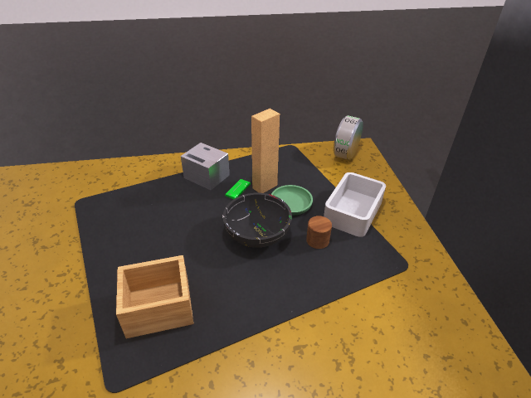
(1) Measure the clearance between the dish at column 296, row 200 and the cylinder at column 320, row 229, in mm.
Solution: 42
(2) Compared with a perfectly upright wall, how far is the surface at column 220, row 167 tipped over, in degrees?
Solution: 0
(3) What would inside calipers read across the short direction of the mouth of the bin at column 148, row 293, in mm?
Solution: 61
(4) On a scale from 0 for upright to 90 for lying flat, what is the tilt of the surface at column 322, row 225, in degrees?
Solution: 90
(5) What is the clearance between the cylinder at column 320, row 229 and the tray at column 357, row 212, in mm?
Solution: 23
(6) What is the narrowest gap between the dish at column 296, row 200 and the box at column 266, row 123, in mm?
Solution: 18
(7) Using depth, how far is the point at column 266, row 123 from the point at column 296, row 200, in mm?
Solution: 152
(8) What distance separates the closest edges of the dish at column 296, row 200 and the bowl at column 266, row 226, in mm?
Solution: 13
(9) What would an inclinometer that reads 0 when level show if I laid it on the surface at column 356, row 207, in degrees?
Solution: 0
